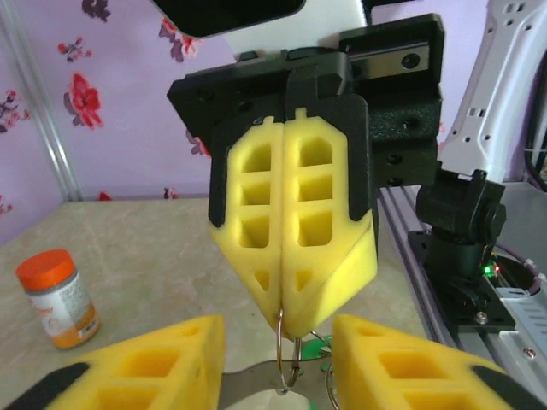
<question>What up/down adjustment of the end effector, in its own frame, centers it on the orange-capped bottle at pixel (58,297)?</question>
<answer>down 19.0 centimetres</answer>
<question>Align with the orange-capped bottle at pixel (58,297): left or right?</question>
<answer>left</answer>
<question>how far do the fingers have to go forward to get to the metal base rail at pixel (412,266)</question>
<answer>30.0 centimetres</answer>
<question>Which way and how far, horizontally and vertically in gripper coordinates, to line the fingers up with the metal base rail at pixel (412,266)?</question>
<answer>right 18.7 centimetres, then down 23.1 centimetres</answer>
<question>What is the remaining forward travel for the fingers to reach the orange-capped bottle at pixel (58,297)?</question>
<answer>19.1 centimetres</answer>
